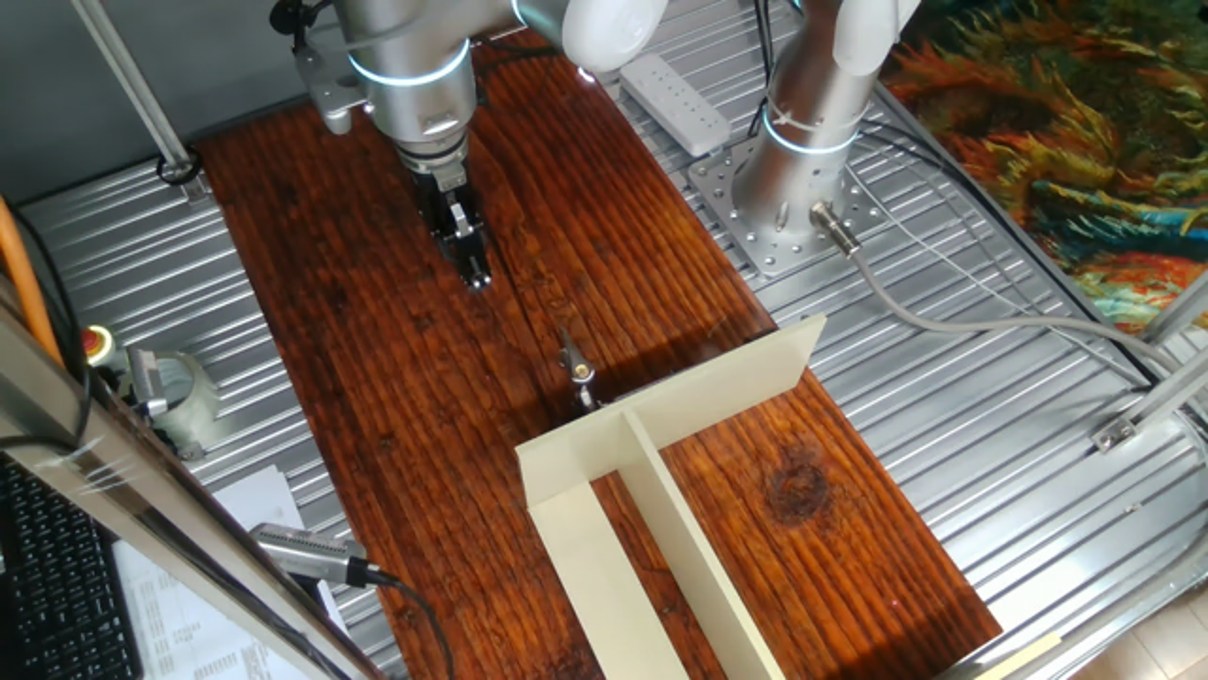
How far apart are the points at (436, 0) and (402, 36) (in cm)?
3.8
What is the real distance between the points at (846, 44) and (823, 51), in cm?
3.5
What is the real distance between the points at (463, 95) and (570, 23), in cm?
14.9
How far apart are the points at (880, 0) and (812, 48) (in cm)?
10.3
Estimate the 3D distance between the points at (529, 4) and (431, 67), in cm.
9.7
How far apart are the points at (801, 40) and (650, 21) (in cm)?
38.7
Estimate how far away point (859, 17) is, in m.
0.909
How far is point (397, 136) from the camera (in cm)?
76.6
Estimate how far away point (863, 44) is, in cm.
95.0
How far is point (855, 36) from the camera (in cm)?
93.4
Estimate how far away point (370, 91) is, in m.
0.730
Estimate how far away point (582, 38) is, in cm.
64.9
